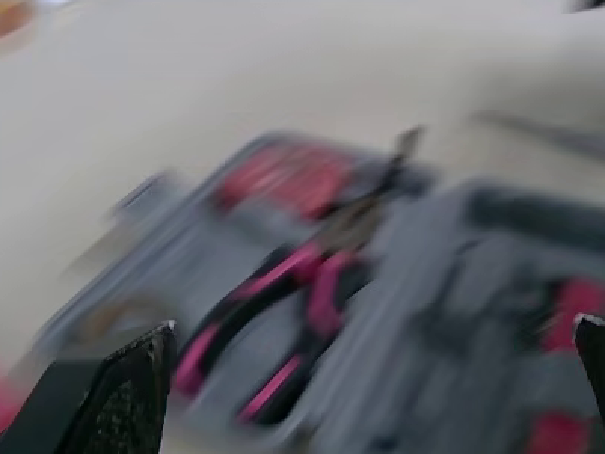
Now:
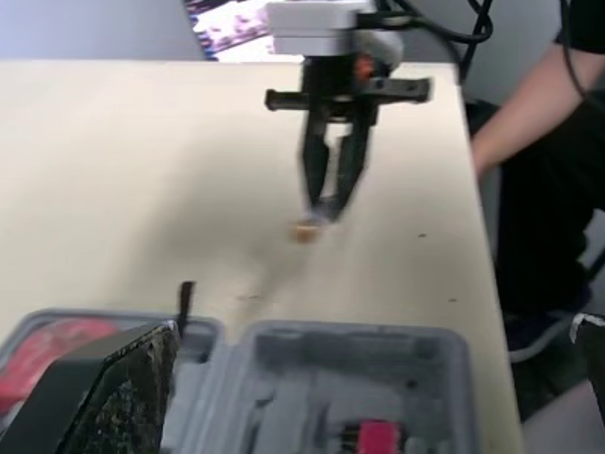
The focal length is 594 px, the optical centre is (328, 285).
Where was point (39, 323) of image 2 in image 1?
[271, 143]
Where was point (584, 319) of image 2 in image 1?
on the gripper
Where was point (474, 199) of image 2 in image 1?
out of view
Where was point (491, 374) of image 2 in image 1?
out of view
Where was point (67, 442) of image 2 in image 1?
on the gripper
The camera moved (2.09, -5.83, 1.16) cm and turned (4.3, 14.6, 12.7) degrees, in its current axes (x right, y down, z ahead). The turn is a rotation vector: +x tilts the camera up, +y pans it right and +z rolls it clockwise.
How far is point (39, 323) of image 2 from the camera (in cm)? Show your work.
Same point in image 1: (271, 143)
Lens distortion: small
Without the rotation = (271, 143) rotated by (-4.3, -14.6, -12.7) degrees = (87, 216)
Shift in y = 216 - 323 = -107 px
Pixels from centre = 216 - 285 = -69 px
Depth = (focal length × move down - pixels from centre × move ahead) / shift = (594 × (-5.83) - (-69) × 1.16) / (-107) = (-3463.02 - (-80.04)) / (-107) = -3382.98 / (-107) = 31.6 cm
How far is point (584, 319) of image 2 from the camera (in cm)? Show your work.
Same point in image 1: it moves with the camera, so can't triangulate
Estimated depth ≈ 10.4 cm
